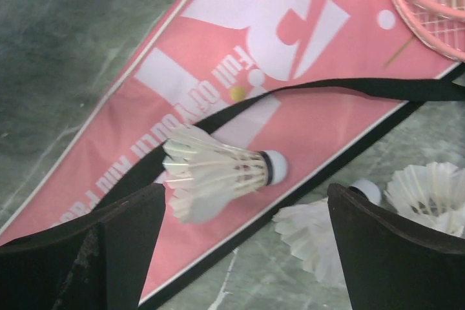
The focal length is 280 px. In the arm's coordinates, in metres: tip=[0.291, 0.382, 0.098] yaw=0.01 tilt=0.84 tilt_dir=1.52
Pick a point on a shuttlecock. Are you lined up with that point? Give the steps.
Shuttlecock: at (218, 171)
Going straight down, the gripper lands at: (243, 180)
Offset right in the picture ≈ -0.016 m
Offset up in the picture ≈ 0.006 m
Picture right, in the arm's axes = (cos(yaw), sin(yaw)) = (cos(0.01), sin(0.01)) = (1.000, 0.010)
Picture up, in the arm's axes = (-sin(yaw), cos(yaw)) = (-0.010, 1.000)
Move = offset right · picture right + offset up · picture up = -0.016 · (1.000, 0.010) + 0.006 · (-0.010, 1.000) = (-0.016, 0.006) m
Target = tip + move = (0.291, 0.382) + (-0.016, 0.006) = (0.275, 0.388) m
Distance to move = √((-0.016)² + 0.006²) = 0.017 m
Lined up (within 0.02 m)? 0.017 < 0.02, so yes
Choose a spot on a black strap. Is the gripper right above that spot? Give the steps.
Black strap: at (414, 90)
Going straight down, the gripper lands at: (243, 180)
Offset right in the picture ≈ 0.141 m
Offset up in the picture ≈ 0.067 m
Picture right, in the arm's axes = (cos(yaw), sin(yaw)) = (cos(0.01), sin(0.01)) = (1.000, 0.010)
Picture up, in the arm's axes = (-sin(yaw), cos(yaw)) = (-0.010, 1.000)
Move = offset right · picture right + offset up · picture up = 0.141 · (1.000, 0.010) + 0.067 · (-0.010, 1.000) = (0.140, 0.068) m
Target = tip + move = (0.291, 0.382) + (0.140, 0.068) = (0.431, 0.450) m
Distance to move = √(0.140² + 0.068²) = 0.156 m
Lined up (within 0.02 m)? 0.156 ≥ 0.02, so no
